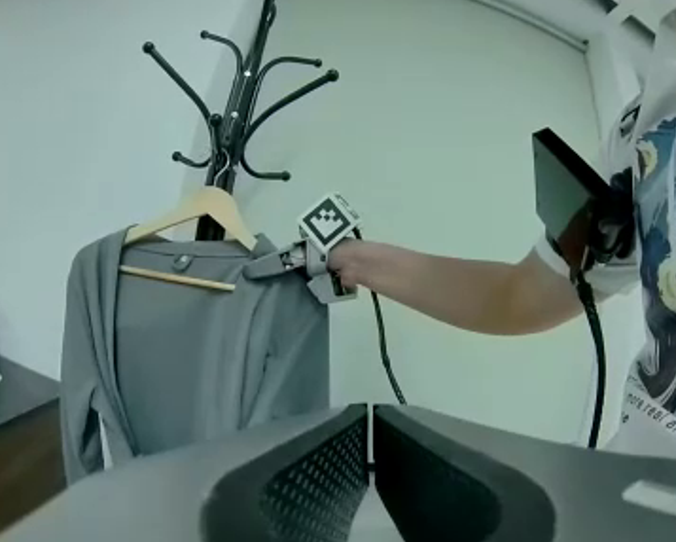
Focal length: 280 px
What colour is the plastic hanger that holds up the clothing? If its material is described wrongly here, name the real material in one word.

Wood

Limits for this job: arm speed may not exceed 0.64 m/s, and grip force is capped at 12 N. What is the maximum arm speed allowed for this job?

0.64 m/s

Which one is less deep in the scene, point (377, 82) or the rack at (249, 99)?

rack at (249, 99)

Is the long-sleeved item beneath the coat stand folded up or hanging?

Hanging

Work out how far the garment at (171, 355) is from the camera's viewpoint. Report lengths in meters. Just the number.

0.41

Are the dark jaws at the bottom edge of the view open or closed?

Closed

